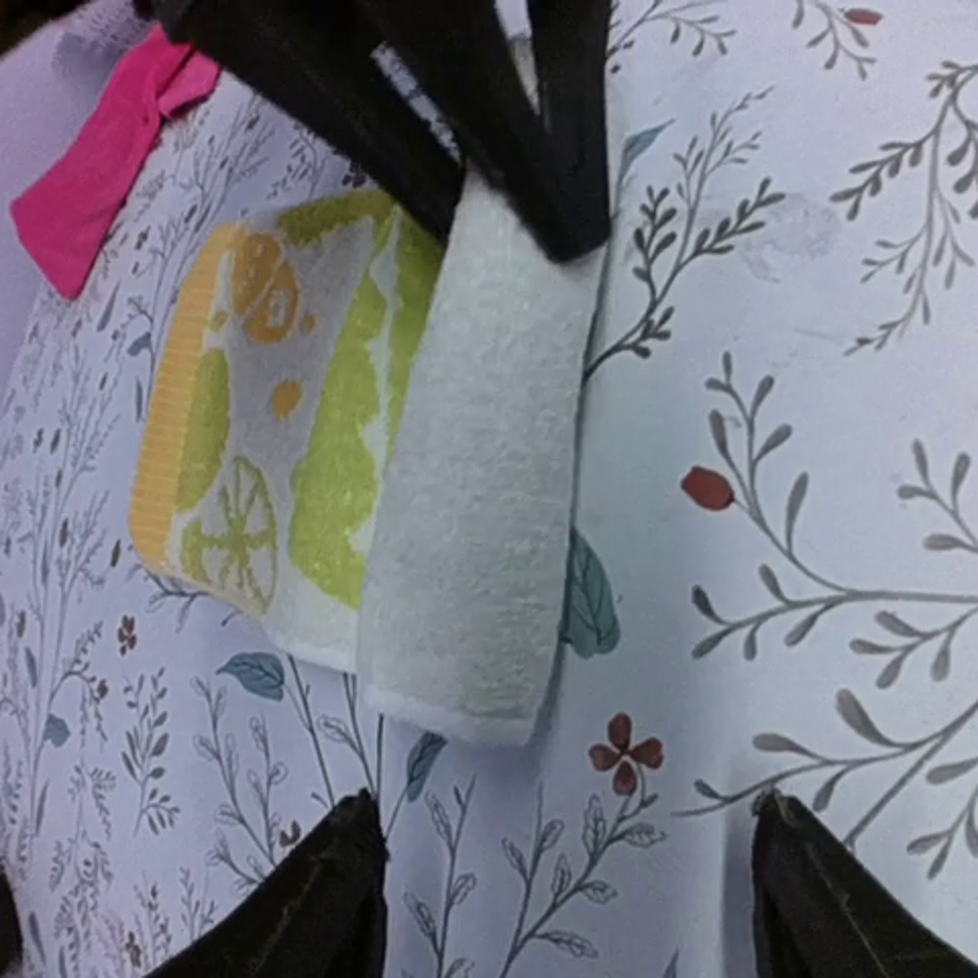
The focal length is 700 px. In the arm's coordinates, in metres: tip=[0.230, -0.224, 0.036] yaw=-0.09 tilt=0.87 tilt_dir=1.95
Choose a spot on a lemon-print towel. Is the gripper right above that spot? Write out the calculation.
Lemon-print towel: at (298, 327)
Where the gripper would land: (653, 799)
Error right in the picture ≈ -0.096 m
Error up in the picture ≈ 0.119 m
Picture right, in the arm's axes = (cos(yaw), sin(yaw)) = (cos(-0.09), sin(-0.09)) = (0.996, -0.090)
Picture up, in the arm's axes = (-sin(yaw), cos(yaw)) = (0.090, 0.996)
Move = error right · picture right + error up · picture up = -0.096 · (0.996, -0.090) + 0.119 · (0.090, 0.996) = (-0.085, 0.127) m
Target = tip + move = (0.230, -0.224) + (-0.085, 0.127) = (0.145, -0.097) m
Length of the move = √((-0.085)² + 0.127²) = 0.153 m
Lined up (within 0.02 m)? 0.153 ≥ 0.02, so no
